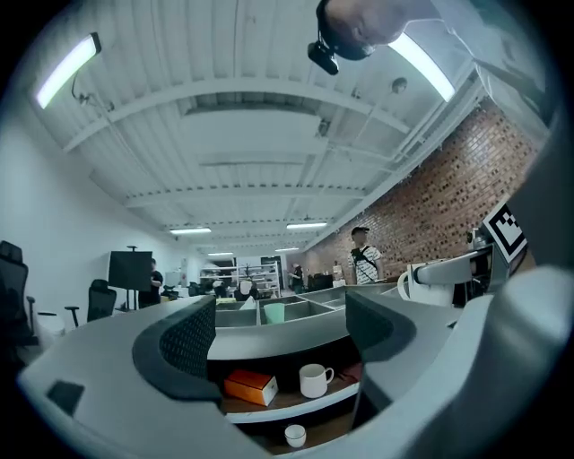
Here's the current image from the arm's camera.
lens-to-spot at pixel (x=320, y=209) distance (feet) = 13.2
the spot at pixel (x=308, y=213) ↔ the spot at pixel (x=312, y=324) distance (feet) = 13.3
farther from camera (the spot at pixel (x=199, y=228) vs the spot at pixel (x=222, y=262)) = spot at pixel (x=222, y=262)
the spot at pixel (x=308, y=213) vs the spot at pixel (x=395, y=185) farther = spot at pixel (x=308, y=213)
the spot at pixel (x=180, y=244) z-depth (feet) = 14.0
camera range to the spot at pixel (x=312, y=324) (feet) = 0.9
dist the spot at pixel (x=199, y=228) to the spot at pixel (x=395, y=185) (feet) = 15.5
